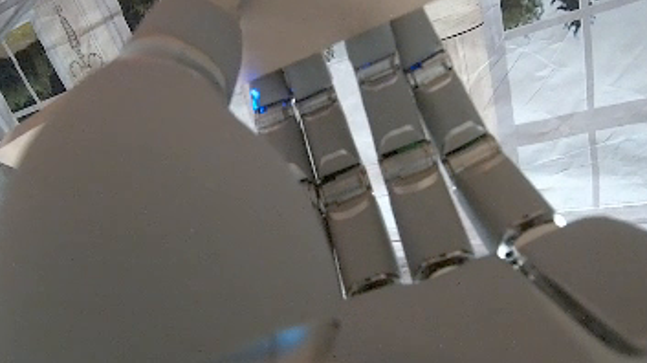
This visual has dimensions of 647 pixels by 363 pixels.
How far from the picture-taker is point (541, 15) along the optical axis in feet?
1.71

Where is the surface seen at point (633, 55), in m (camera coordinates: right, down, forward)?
(0.367, -0.137, 0.515)

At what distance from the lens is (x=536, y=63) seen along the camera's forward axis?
54.2cm

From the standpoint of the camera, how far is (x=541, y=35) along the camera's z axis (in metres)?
0.53

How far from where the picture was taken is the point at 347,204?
0.12 meters

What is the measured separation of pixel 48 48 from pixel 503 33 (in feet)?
2.42

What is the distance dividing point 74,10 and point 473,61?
631 mm

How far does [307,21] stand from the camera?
11.7 cm

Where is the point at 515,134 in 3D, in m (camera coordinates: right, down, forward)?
(0.264, -0.058, 0.585)

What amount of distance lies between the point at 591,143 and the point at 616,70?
0.09 m

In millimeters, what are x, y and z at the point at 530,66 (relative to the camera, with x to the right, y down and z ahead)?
(263, -134, 545)

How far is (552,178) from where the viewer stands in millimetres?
597

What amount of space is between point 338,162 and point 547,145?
547 millimetres

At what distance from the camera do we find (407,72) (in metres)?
0.12

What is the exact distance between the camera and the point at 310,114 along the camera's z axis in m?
0.13

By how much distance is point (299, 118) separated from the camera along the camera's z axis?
0.13 meters
